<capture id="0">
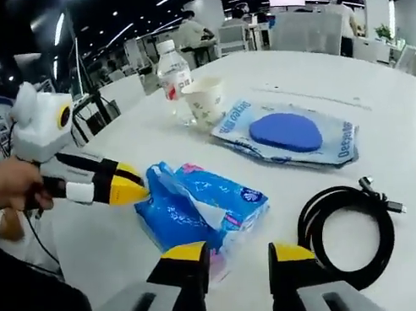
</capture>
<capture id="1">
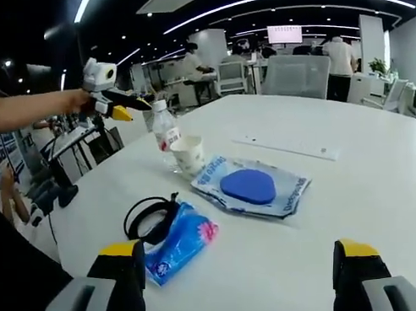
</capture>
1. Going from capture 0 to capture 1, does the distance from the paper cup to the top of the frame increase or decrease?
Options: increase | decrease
increase
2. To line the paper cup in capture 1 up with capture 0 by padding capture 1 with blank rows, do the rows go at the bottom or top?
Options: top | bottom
bottom
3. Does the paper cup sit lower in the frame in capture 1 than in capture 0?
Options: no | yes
yes
